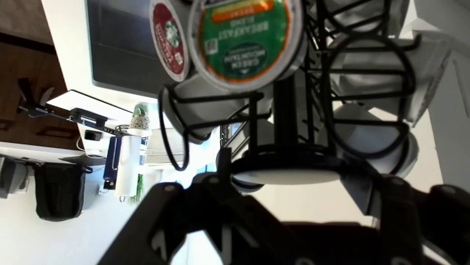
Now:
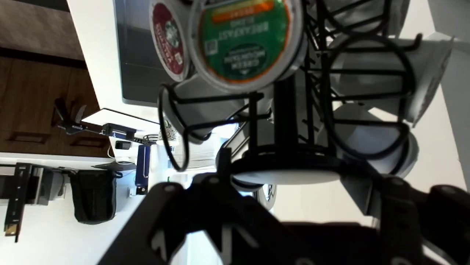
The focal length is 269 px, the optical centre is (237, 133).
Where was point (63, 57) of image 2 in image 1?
[36, 41]
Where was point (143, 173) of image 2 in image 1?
[112, 165]
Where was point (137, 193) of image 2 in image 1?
[104, 187]
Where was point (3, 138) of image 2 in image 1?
out of view
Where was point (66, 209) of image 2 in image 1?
[27, 204]
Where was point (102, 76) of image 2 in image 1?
[69, 51]
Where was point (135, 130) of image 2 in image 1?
[106, 118]
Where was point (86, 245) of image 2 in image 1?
[47, 243]
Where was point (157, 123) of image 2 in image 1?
[130, 111]
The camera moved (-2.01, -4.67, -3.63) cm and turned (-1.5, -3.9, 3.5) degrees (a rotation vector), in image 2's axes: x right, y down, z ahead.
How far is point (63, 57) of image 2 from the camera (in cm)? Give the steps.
Match in image 1: (36, 41)
Lens distortion: small
With the camera's turn undone = (36, 41) rotated by (1.5, 3.9, -3.5) degrees = (57, 49)
Shift in y = 49 - 57 = -8 px, too small to triangulate
Depth by eye ≈ 207.5 cm
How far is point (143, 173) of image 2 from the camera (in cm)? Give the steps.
Match in image 1: (112, 165)
Lens distortion: small
With the camera's turn undone = (112, 165) rotated by (1.5, 3.9, -3.5) degrees = (136, 164)
Shift in y = 164 - 173 = -9 px, too small to triangulate
Depth by eye ≈ 136.8 cm
